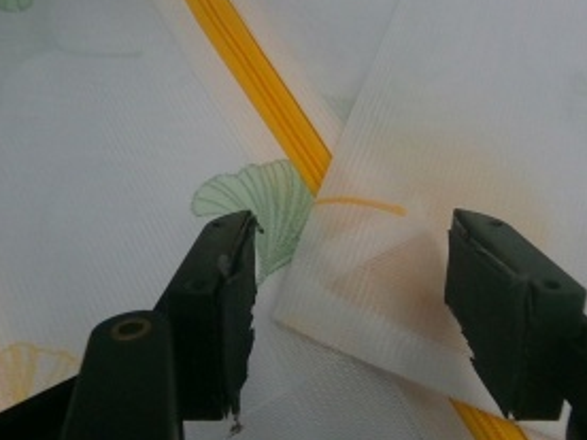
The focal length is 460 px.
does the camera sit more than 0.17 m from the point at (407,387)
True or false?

false

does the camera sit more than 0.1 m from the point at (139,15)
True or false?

true

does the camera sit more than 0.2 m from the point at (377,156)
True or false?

false

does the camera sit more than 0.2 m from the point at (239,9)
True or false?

false

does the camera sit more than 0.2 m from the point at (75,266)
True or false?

false

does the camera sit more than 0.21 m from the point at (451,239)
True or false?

false

